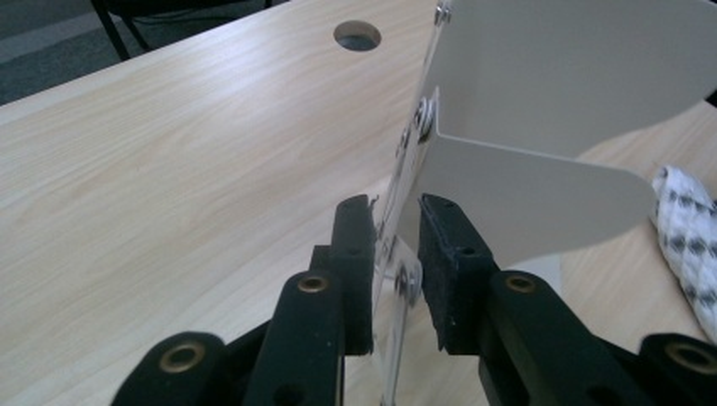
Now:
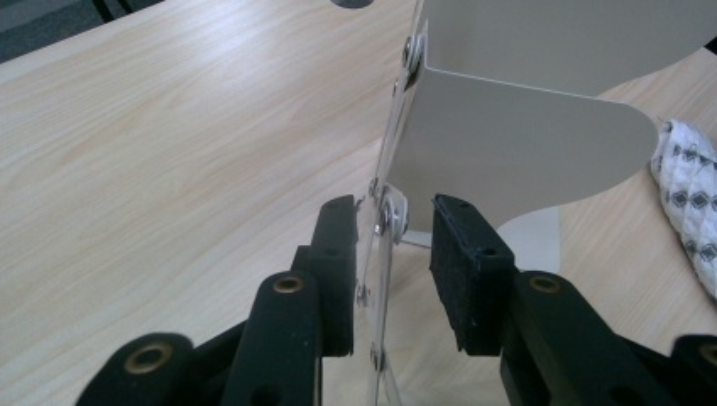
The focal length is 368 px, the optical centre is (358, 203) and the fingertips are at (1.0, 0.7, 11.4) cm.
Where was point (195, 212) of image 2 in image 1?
[202, 248]
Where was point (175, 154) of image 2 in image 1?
[183, 191]
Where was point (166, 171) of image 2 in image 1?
[175, 207]
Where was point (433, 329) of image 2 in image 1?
[436, 372]
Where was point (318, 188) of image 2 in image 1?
[324, 227]
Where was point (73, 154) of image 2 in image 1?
[84, 189]
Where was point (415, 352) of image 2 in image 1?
[417, 397]
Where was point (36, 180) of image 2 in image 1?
[46, 214]
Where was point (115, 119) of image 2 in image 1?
[127, 155]
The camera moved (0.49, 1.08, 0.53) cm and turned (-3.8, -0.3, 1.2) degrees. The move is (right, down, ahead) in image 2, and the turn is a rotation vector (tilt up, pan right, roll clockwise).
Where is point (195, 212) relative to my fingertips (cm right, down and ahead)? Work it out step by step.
In image 1: (202, 248)
Lens distortion: small
Corrected for the turn = (202, 248) rotated by (3.8, 0.3, -1.2) degrees = (206, 227)
Parallax in y = 227 − 212 = 15 px
Pixels from centre = 227 − 203 = 24 px
Depth = (focal length × move down − pixels from centre × move ahead) / parallax = (368 × 1.08 − 24 × 0.53) / 15 = (397.44 − 12.72) / 15 = 384.72 / 15 = 25.6 cm
Right of the camera = (x − centre x) × depth / focal length = (195 − 358) × 25.6 / 368 = -11.3 cm
Down from the camera = (y − centre y) × depth / focal length = (212 − 203) × 25.6 / 368 = 0.6 cm
From the fingertips = (right, down, depth) − fingertips = (-11.3, 0.6, 25.6) − (1.0, 0.7, 11.4) = (-12.3, -0.1, 14.2) cm
If I closed now, would that point be between the fingertips? no
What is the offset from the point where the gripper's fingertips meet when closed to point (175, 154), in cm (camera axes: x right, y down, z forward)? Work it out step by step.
In image 1: (183, 191)
Lens distortion: small
Corrected for the turn = (183, 191) rotated by (3.8, 0.3, -1.2) degrees = (184, 170)
Parallax in y = 170 − 154 = 16 px
Pixels from centre = 170 − 203 = -33 px
Depth = (focal length × move down − pixels from centre × move ahead) / parallax = (368 × 1.08 − (-33) × 0.53) / 16 = (397.44 − (-17.49)) / 16 = 414.93 / 16 = 25.9 cm
Right of the camera = (x − centre x) × depth / focal length = (175 − 358) × 25.9 / 368 = -12.9 cm
Down from the camera = (y − centre y) × depth / focal length = (154 − 203) × 25.9 / 368 = -3.4 cm
From the fingertips = (right, down, depth) − fingertips = (-12.9, -3.4, 25.9) − (1.0, 0.7, 11.4) = (-13.9, -4.1, 14.5) cm
If I closed now, would that point be between the fingertips? no
